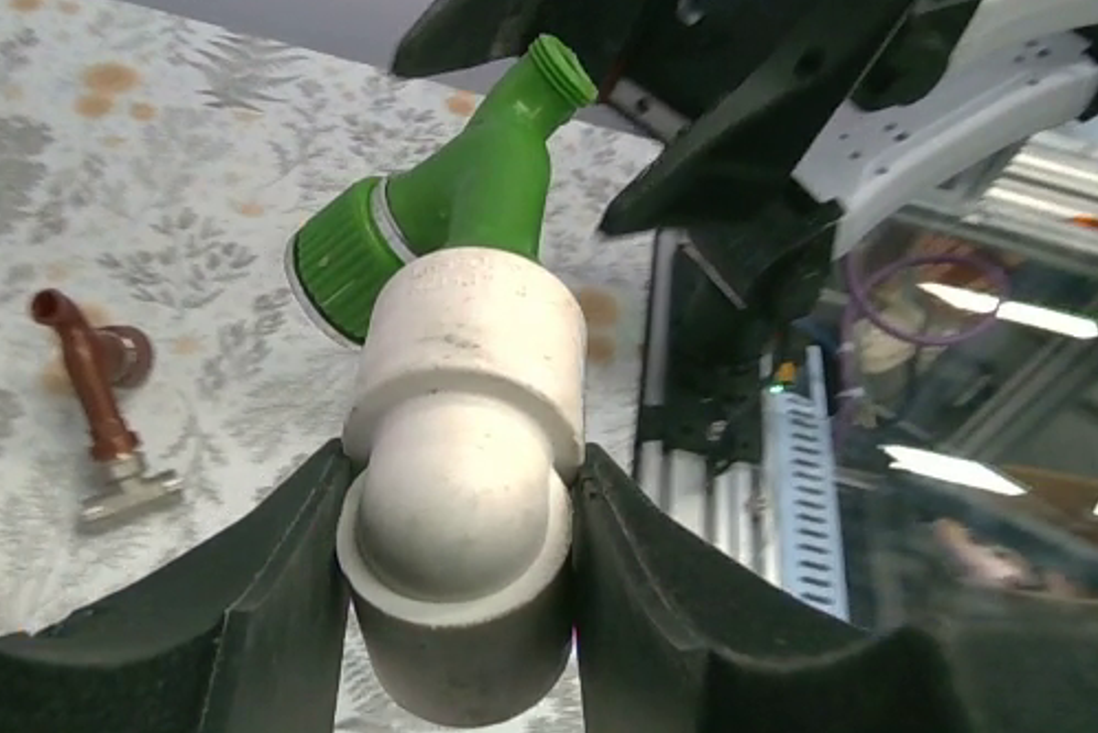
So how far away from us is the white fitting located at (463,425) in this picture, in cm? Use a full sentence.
Measured from the camera, the white fitting located at (463,425) is 11.4 centimeters away.
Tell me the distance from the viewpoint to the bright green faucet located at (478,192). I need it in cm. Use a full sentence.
Looking through the camera, the bright green faucet located at (478,192) is about 16.6 centimeters away.
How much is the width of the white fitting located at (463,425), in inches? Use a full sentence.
Edge to edge, the white fitting located at (463,425) spans 1.2 inches.
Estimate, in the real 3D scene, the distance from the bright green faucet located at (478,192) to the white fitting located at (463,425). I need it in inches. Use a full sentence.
Going straight from the bright green faucet located at (478,192) to the white fitting located at (463,425) covers 2.6 inches.
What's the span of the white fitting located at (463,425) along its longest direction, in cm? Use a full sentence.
The true length of the white fitting located at (463,425), not its pixel size, is 7.0 centimeters.
